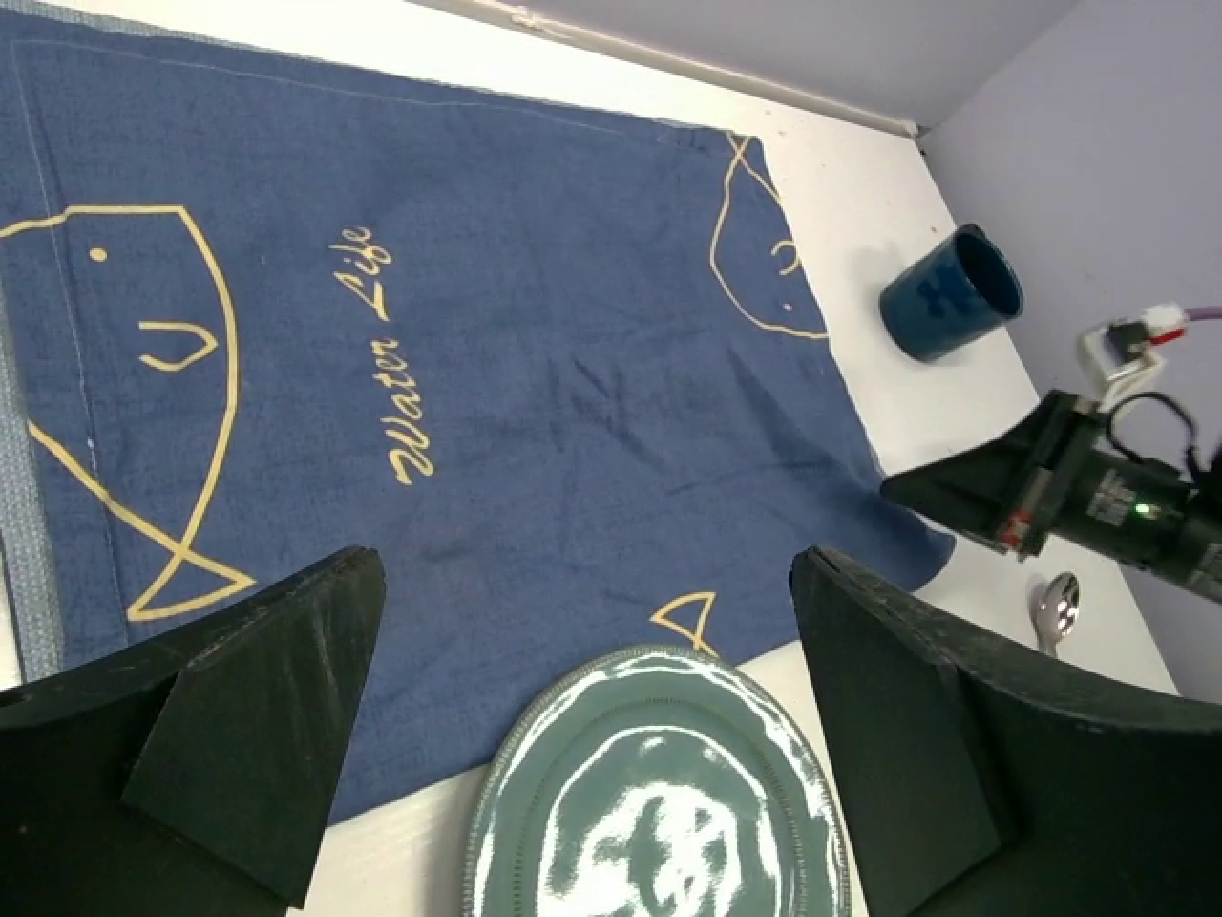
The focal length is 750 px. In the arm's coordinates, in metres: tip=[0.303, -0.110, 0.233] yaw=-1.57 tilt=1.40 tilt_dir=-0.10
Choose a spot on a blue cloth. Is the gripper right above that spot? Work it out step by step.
Blue cloth: at (499, 342)
Where the gripper would land: (352, 717)
Gap right in the image ≈ 0.048 m
Gap up in the image ≈ 0.208 m
Image right, in the arm's axes = (cos(yaw), sin(yaw)) = (cos(-1.57), sin(-1.57)) = (0.001, -1.000)
Image up, in the arm's axes = (-sin(yaw), cos(yaw)) = (1.000, 0.001)
Move = gap right × image right + gap up × image up = 0.048 × (0.001, -1.000) + 0.208 × (1.000, 0.001) = (0.208, -0.048) m
Goal = tip + move = (0.303, -0.110) + (0.208, -0.048) = (0.511, -0.158) m
Length of the move = √(0.208² + (-0.048)²) = 0.213 m
Lined up (within 0.02 m)? 0.213 ≥ 0.02, so no
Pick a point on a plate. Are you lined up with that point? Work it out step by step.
Plate: at (655, 788)
Where the gripper would land: (352, 717)
Gap right in the image ≈ 0.156 m
Gap up in the image ≈ -0.022 m
Image right, in the arm's axes = (cos(yaw), sin(yaw)) = (cos(-1.57), sin(-1.57)) = (0.001, -1.000)
Image up, in the arm's axes = (-sin(yaw), cos(yaw)) = (1.000, 0.001)
Move = gap right × image right + gap up × image up = 0.156 × (0.001, -1.000) + (-0.022) × (1.000, 0.001) = (-0.022, -0.156) m
Goal = tip + move = (0.303, -0.110) + (-0.022, -0.156) = (0.281, -0.266) m
Length of the move = √((-0.022)² + (-0.156)²) = 0.158 m
Lined up (within 0.02 m)? 0.158 ≥ 0.02, so no
